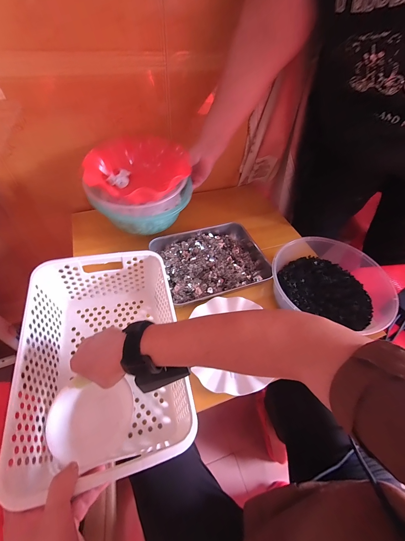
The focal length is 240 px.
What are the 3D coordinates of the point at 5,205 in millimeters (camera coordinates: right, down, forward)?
(-518, -170, 631)

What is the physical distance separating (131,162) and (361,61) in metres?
0.485

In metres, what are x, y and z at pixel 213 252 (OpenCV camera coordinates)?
(0.027, -0.043, 0.587)

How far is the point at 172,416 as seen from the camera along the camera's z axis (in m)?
0.384

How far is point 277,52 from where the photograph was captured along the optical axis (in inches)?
17.82

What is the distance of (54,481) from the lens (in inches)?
9.39

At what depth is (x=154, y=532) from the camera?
0.363 meters

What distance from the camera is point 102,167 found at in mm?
563

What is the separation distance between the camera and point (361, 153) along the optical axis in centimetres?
53.7

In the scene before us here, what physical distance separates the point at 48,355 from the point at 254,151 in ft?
2.405

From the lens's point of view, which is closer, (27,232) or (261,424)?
(27,232)

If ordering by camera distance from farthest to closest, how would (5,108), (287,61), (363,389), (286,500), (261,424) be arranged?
(261,424), (5,108), (287,61), (286,500), (363,389)

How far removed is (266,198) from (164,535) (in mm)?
851

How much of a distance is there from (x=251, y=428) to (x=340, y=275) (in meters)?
0.627

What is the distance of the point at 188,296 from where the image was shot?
0.513 metres

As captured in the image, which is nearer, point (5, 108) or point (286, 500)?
point (286, 500)

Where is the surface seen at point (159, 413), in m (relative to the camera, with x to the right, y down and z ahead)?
(-0.069, 0.229, 0.385)

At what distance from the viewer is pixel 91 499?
274 mm

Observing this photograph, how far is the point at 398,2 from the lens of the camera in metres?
0.287

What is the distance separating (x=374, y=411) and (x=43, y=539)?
0.966 ft

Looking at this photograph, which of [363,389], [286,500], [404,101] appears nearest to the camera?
[363,389]

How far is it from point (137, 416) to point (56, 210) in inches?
24.57

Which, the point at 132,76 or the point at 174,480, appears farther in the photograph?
the point at 132,76
